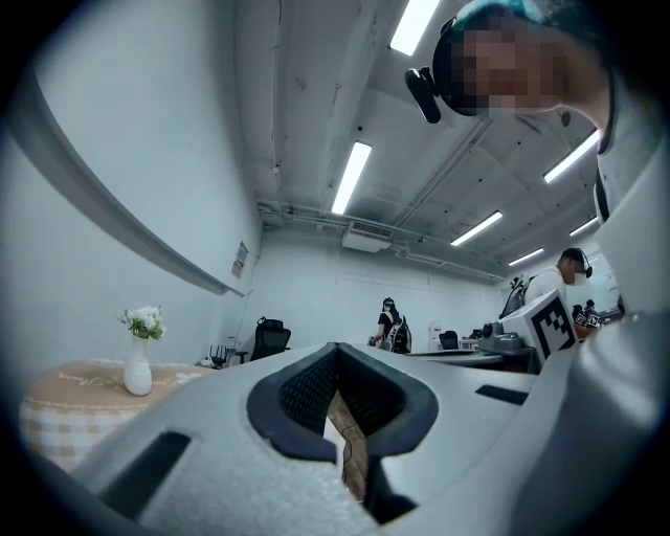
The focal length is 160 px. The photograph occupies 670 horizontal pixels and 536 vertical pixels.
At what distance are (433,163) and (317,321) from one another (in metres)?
3.46

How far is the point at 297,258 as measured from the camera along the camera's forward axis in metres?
3.35

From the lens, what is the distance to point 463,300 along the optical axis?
158.95 inches

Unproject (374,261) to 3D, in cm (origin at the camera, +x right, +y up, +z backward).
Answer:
(99.2, 9.2, -377.5)

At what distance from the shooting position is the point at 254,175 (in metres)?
2.13

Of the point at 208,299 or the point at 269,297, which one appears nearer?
the point at 208,299

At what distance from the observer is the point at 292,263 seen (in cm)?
328.0

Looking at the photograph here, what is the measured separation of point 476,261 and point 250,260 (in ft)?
22.20

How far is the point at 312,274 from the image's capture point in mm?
3300

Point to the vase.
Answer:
(137, 369)

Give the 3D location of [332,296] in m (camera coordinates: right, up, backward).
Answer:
(-0.026, -0.663, -3.232)

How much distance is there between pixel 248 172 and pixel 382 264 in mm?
3363

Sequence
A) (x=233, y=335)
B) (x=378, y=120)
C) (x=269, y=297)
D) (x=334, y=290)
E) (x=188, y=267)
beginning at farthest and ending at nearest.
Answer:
(x=334, y=290) > (x=269, y=297) > (x=233, y=335) > (x=378, y=120) > (x=188, y=267)

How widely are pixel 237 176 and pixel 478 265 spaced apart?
22.858 feet

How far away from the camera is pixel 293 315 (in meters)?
2.90

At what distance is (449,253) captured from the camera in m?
4.20

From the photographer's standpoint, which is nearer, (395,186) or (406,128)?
(406,128)

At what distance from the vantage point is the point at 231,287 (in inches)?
83.79
